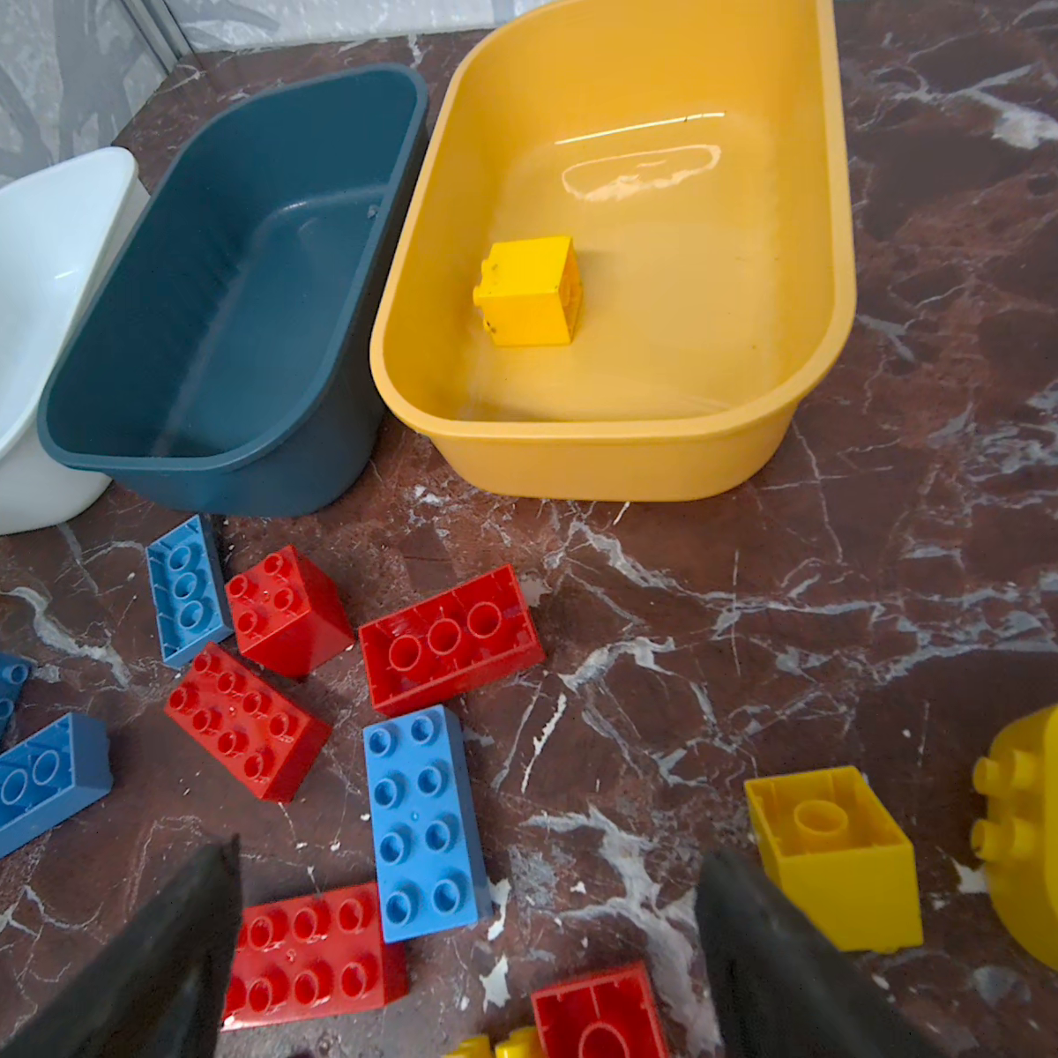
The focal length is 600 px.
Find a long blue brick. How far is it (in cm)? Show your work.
Location: (422, 825)
Endpoints: (373, 832), (475, 814)
Span in pixels = sqrt((475 - 373)^2 + (832 - 814)^2) = 104 px
Actual span ≈ 3.5 cm
Distance from the camera = focal length * actual span / span in pixels = 600 * 3.5 / 104 = 20.2 cm
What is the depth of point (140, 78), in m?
0.632
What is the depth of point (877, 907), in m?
0.154
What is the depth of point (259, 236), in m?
0.398
